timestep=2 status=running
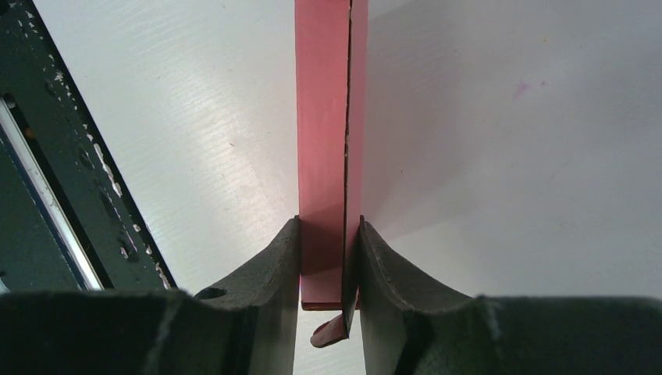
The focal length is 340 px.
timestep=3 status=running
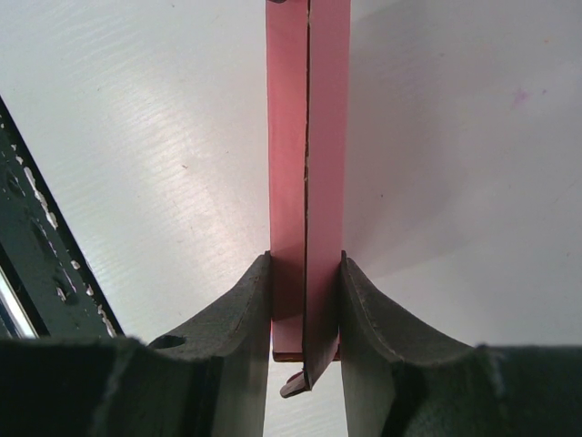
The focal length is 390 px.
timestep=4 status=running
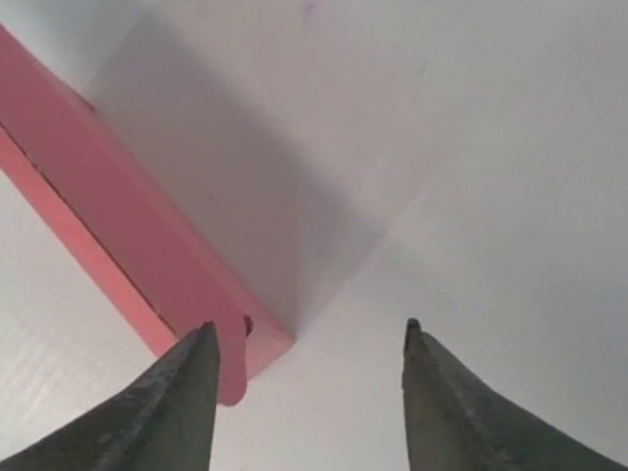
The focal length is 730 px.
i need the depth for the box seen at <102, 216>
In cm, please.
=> 20.7 cm
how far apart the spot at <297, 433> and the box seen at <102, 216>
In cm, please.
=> 11.6 cm
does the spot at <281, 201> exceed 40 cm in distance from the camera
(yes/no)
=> no
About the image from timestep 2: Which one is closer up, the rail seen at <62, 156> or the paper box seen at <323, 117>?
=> the paper box
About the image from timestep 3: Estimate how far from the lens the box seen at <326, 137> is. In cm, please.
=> 12.3 cm
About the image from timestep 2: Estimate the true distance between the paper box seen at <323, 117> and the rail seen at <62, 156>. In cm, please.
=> 21.0 cm
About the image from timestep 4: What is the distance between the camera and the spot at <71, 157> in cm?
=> 21.4 cm
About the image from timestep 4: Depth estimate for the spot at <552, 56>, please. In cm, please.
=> 28.0 cm
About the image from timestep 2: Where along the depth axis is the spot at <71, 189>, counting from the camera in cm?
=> 23.4 cm
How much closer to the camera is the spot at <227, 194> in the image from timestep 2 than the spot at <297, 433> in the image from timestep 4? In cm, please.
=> 4.7 cm
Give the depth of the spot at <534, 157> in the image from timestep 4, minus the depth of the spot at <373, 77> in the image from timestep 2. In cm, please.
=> 7.3 cm
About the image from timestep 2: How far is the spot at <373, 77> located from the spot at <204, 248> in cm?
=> 15.9 cm
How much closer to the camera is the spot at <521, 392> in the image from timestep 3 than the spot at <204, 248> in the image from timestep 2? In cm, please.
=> 20.2 cm
